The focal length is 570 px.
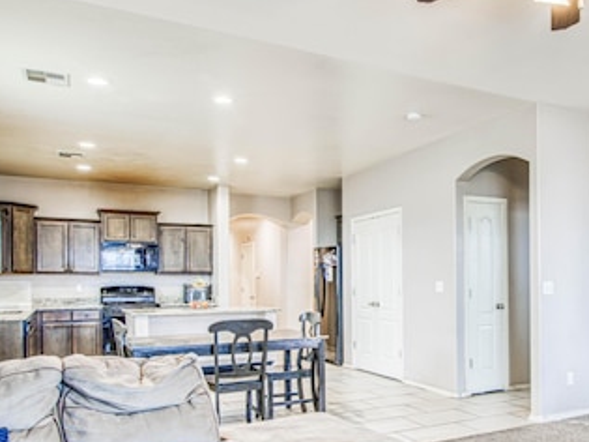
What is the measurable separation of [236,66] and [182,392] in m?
2.50

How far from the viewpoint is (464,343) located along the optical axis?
18.6ft

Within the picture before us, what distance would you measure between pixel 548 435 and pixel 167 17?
389 cm

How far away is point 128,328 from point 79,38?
291 centimetres

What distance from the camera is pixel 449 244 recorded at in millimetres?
5770

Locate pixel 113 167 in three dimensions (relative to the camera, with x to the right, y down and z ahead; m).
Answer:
(-2.32, -0.65, 8.15)

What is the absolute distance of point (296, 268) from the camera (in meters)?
10.7

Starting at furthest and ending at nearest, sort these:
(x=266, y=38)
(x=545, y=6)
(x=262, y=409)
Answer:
(x=262, y=409) > (x=266, y=38) > (x=545, y=6)

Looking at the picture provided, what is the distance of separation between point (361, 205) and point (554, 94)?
11.7 ft

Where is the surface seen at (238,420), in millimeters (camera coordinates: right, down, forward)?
(-485, 1799, 5052)

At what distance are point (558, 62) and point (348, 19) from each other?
1546 mm

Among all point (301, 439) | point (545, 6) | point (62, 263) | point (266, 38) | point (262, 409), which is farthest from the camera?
point (62, 263)

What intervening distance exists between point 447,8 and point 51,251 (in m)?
7.22

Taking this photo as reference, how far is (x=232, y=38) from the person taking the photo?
386cm

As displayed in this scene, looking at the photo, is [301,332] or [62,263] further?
[62,263]

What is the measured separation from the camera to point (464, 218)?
19.1 ft

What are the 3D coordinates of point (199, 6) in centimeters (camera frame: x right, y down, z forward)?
(-48, -113, 336)

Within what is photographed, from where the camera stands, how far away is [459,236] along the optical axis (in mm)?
5710

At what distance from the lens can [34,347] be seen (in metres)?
8.13

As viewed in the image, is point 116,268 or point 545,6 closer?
point 545,6

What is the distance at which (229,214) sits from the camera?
32.1 ft

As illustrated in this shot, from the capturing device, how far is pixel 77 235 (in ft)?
29.3

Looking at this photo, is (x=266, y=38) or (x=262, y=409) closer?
(x=266, y=38)
